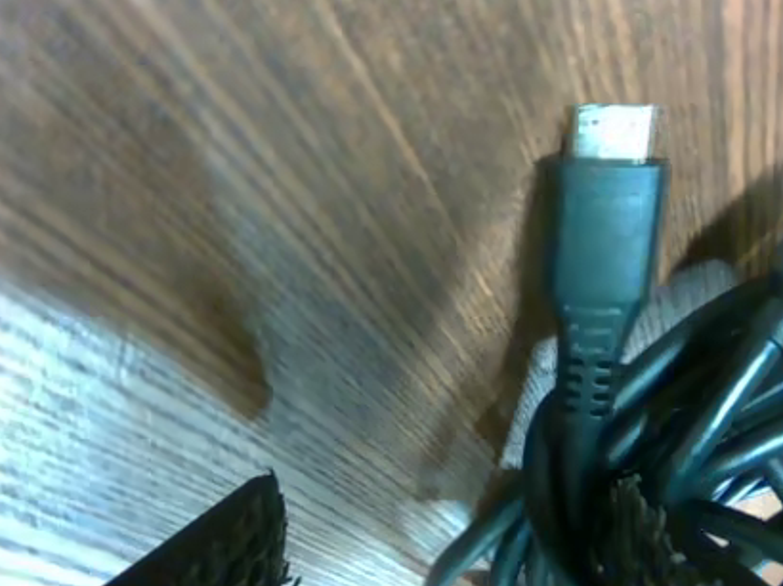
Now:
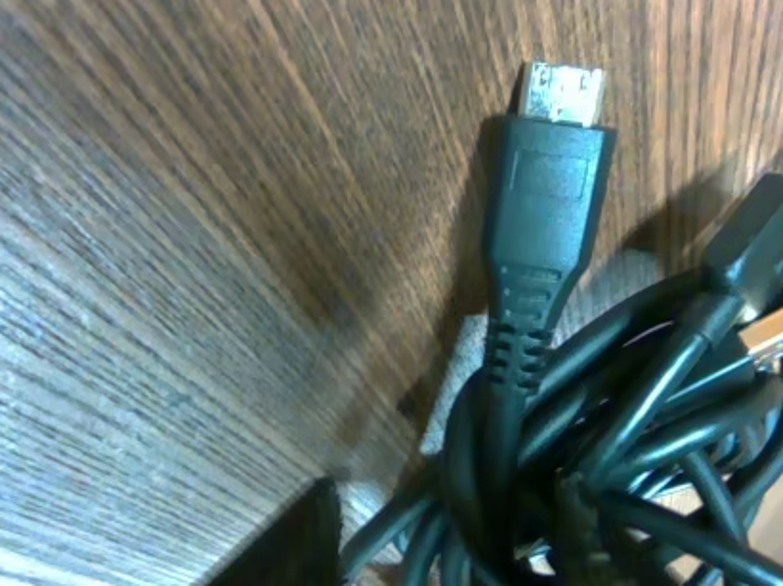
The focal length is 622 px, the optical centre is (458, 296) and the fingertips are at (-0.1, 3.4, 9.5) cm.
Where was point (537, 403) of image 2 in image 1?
[612, 419]
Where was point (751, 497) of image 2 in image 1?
out of view
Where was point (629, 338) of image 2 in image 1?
[696, 352]
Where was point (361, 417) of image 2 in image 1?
[453, 432]
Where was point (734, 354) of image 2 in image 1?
out of view
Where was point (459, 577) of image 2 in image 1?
[545, 585]
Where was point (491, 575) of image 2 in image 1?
[574, 585]
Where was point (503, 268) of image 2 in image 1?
[566, 306]
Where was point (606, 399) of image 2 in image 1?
[680, 409]
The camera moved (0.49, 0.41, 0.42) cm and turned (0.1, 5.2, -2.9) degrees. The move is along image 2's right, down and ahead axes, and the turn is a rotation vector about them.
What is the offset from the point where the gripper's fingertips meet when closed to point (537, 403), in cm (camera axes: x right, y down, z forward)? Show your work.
Same point in image 1: (612, 419)
Lens distortion: small
Corrected for the turn = (612, 419) rotated by (-0.1, -5.2, 2.9) degrees = (547, 424)
Parallax in y = 424 - 403 = 21 px
Pixels from centre = 424 - 296 = 128 px
Depth = (focal length * move down - pixels from centre * move ahead) / parallax = (622 * 0.41 - 128 * 0.42) / 21 = (255.02 - 53.76) / 21 = 201.26 / 21 = 9.6 cm
Right of the camera = (x - centre x) * depth / focal length = (537 - 458) * 9.6 / 622 = 1.2 cm
Down from the camera = (y - centre y) * depth / focal length = (403 - 296) * 9.6 / 622 = 1.7 cm
From the fingertips = (right, down, depth) - fingertips = (1.2, 1.7, 9.6) - (-0.1, 3.4, 9.5) = (1.3, -1.7, 0.1) cm
Between the fingers? maybe
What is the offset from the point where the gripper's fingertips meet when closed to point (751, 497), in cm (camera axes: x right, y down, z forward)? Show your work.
Same point in image 1: out of view, so can't triangulate
Estimated depth: about 12.5 cm
Right of the camera = (x - centre x) * depth / focal length = (751 - 458) * 12.5 / 622 = 5.9 cm
Down from the camera = (y - centre y) * depth / focal length = (497 - 296) * 12.5 / 622 = 4.0 cm
From the fingertips = (right, down, depth) - fingertips = (5.9, 4.0, 12.5) - (-0.1, 3.4, 9.5) = (6.0, 0.6, 3.0) cm
Between the fingers? no
